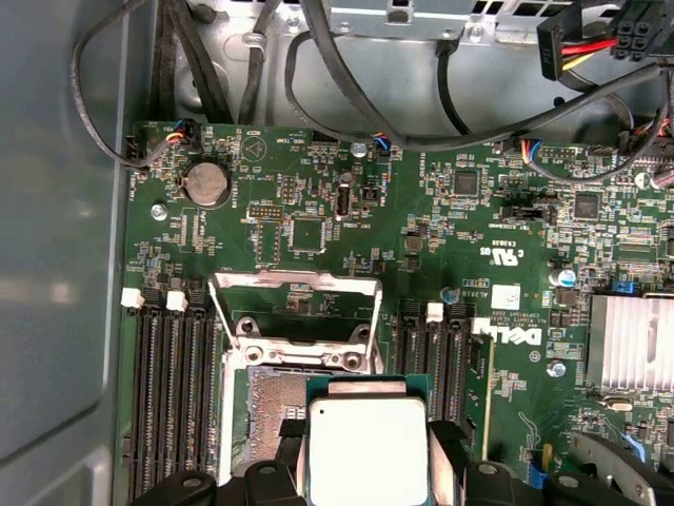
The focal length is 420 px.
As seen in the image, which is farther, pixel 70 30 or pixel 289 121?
pixel 289 121

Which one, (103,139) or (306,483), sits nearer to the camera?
(306,483)

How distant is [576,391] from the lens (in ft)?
0.646

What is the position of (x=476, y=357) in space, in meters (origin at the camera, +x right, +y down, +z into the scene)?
(0.061, 0.043, 0.181)

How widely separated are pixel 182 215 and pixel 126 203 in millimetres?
29

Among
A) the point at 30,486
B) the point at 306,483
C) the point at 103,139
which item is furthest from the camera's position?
the point at 103,139

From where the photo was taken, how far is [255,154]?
0.199 meters

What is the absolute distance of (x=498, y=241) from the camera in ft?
0.646

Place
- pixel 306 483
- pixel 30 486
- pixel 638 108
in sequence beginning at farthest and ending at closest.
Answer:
pixel 638 108
pixel 30 486
pixel 306 483

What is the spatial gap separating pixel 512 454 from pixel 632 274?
103 mm

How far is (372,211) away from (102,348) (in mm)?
142

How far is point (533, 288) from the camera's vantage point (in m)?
0.197

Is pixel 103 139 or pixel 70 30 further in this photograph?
pixel 103 139

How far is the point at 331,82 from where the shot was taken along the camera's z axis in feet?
0.697

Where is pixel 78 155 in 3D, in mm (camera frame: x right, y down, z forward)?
(-105, -42, 167)

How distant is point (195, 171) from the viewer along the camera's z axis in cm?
19.4

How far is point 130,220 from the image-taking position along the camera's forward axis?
20.1cm

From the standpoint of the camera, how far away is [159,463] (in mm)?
200

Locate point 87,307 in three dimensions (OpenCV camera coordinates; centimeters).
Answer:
(-10.9, 2.1, 18.0)

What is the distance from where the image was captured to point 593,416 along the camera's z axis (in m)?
0.197

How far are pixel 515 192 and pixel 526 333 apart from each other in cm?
6.7

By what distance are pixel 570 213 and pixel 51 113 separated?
0.223 m
